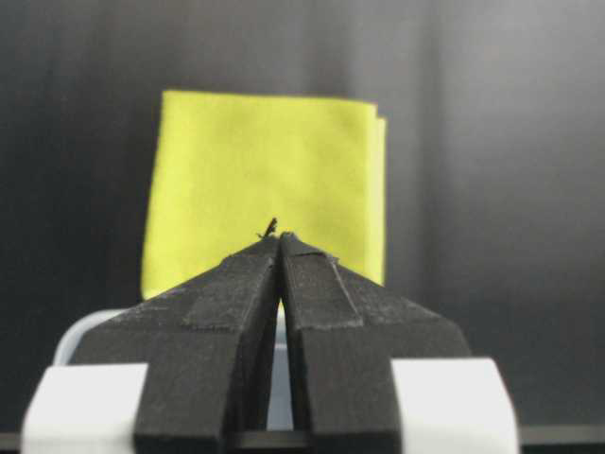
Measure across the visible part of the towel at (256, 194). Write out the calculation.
True size ≈ 15.5 cm
Opposite edges: (149, 194), (384, 196)
Size in pixels = sqrt((384 - 149)^2 + (196 - 194)^2) = 235 px
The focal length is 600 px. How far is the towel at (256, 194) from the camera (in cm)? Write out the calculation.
Depth = focal length * true size / size in pixels = 600 * 15.5 / 235 = 39.6 cm
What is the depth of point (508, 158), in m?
0.417
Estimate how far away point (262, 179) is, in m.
0.396
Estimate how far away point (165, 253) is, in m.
0.384
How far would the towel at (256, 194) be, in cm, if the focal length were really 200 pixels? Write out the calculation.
Depth = focal length * true size / size in pixels = 200 * 15.5 / 235 = 13.2 cm
